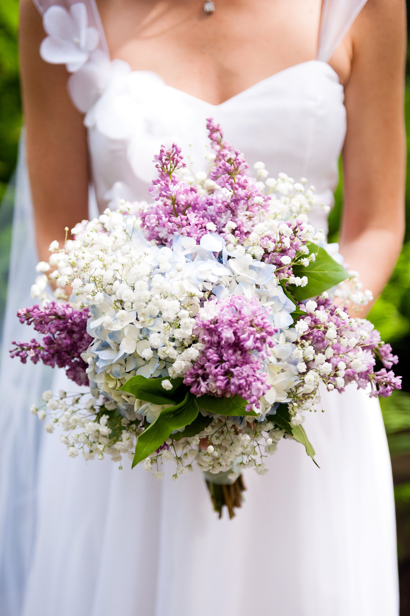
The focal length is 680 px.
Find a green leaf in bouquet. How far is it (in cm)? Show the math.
Position in the image: (165, 427)
Edge pixels: (132, 461), (195, 399)
Size in the image = √((195 - 132)² + (461 - 399)²) = 88 px
True size ≈ 6.9 cm
Distance from the camera = focal length × true size / size in the image = 680 × 6.9 / 88 = 53.3 cm
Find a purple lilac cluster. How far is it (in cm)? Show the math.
Position in the image: (199, 204)
Edge pixels: (140, 214), (254, 181)
Size in the image = √((254 - 140)² + (214 - 181)²) = 119 px
True size ≈ 10.0 cm
Distance from the camera = focal length × true size / size in the image = 680 × 10.0 / 119 = 57.1 cm
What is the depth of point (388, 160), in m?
0.834
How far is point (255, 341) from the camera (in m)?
0.503
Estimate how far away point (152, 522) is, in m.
0.783
